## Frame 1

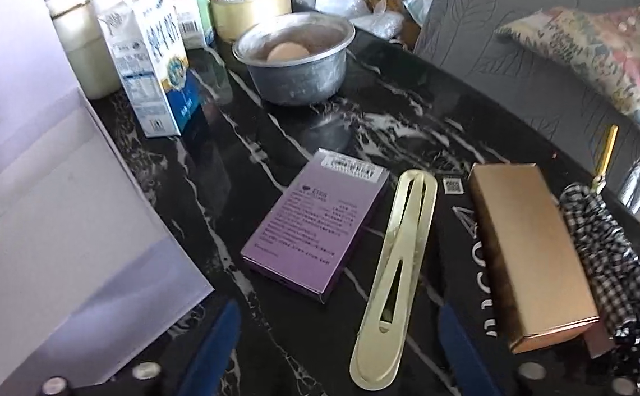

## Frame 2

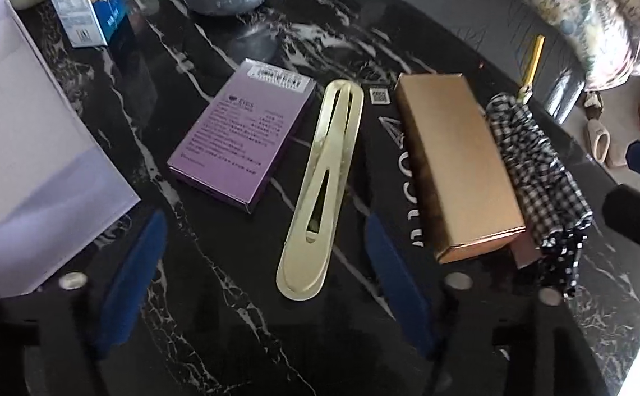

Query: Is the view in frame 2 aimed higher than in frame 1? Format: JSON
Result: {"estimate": "no"}
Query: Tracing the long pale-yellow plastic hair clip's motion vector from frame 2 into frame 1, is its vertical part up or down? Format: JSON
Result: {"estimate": "down"}
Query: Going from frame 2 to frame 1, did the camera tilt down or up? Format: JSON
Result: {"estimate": "up"}
